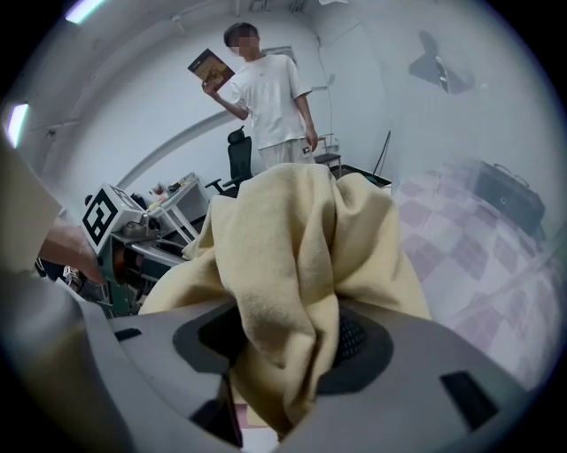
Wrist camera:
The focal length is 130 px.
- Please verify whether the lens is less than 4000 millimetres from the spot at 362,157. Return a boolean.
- true
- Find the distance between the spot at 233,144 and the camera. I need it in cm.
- 147 centimetres
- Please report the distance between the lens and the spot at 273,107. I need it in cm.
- 64 centimetres
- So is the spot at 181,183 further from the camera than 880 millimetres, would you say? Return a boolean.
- true
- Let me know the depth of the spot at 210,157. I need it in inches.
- 70 inches
